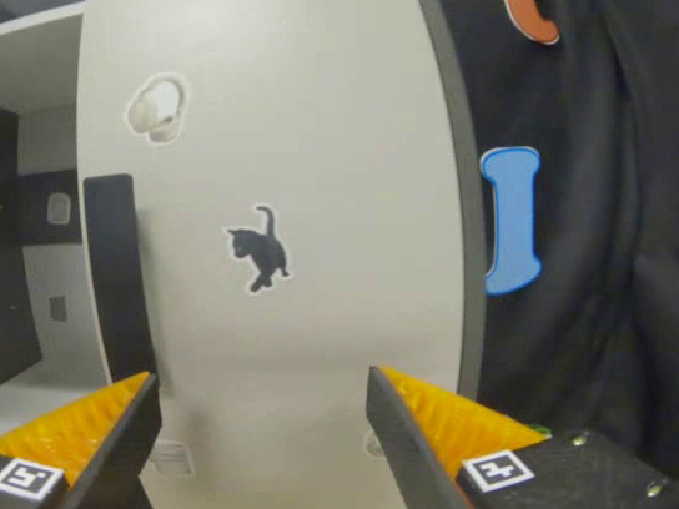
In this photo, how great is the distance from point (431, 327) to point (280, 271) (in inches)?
4.50

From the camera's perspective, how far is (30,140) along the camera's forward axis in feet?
1.530

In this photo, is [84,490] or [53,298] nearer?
[84,490]

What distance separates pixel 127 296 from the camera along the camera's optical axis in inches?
7.84

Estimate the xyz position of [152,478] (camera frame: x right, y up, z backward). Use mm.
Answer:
(-137, -216, -254)

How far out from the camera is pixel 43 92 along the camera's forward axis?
0.397 meters

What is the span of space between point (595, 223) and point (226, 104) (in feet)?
2.755

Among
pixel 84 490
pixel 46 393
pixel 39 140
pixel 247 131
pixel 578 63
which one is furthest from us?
pixel 578 63

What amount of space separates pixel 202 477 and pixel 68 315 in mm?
434

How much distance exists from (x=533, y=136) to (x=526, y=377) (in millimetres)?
567

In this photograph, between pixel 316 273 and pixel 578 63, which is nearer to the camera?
pixel 316 273

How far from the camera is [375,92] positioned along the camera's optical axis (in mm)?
246

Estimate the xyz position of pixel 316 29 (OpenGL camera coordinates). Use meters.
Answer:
(-0.009, 0.174, -0.234)

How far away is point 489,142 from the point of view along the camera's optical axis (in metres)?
0.693

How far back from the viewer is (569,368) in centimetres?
80.6

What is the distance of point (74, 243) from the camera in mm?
521

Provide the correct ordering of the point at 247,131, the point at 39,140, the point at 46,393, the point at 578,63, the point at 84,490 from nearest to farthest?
the point at 84,490 < the point at 247,131 < the point at 46,393 < the point at 39,140 < the point at 578,63

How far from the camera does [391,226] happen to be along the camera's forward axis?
257 millimetres

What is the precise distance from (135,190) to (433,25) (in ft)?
0.832

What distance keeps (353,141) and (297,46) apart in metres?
0.084

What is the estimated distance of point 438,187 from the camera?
0.260 m

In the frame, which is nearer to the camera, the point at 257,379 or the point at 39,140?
the point at 257,379

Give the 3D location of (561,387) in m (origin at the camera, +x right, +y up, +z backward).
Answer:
(0.549, -0.370, -0.812)
